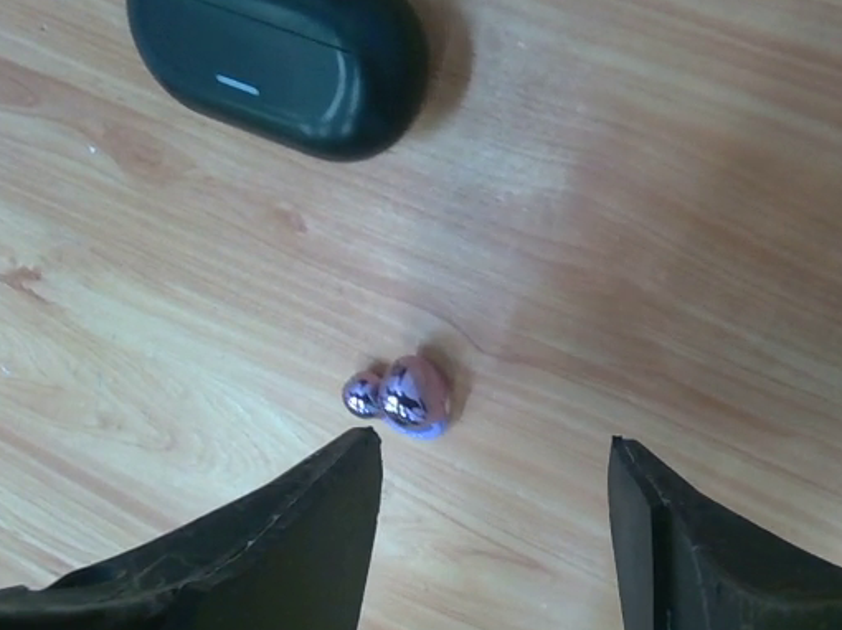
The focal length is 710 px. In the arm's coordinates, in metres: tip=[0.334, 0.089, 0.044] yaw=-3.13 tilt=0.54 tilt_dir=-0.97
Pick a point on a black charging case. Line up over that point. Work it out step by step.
Black charging case: pixel (286, 50)
Where the gripper would land: (538, 383)
Error right in the image ≈ -0.041 m
Error up in the image ≈ 0.077 m
Image right, in the arm's axes = (cos(yaw), sin(yaw)) = (cos(-3.13), sin(-3.13)) = (-1.000, -0.012)
Image up, in the arm's axes = (-sin(yaw), cos(yaw)) = (0.012, -1.000)
Move = error right × image right + error up × image up = -0.041 × (-1.000, -0.012) + 0.077 × (0.012, -1.000) = (0.042, -0.077) m
Goal = tip + move = (0.334, 0.089) + (0.042, -0.077) = (0.376, 0.012) m
Length of the move = √(0.042² + (-0.077)²) = 0.088 m
Lined up before the move (within 0.02 m)? 0.088 ≥ 0.02, so no
